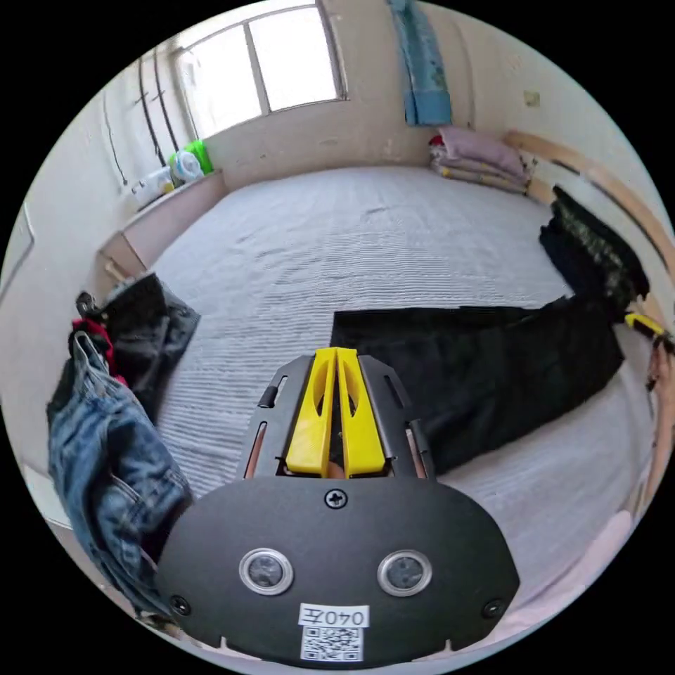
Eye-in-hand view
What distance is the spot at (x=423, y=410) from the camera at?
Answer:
~9.3 inches.
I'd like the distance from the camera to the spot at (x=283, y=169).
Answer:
~51.6 inches.
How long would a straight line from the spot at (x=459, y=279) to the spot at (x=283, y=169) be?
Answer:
~73.3 inches.
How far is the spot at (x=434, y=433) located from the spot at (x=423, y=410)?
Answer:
~1.4 inches.
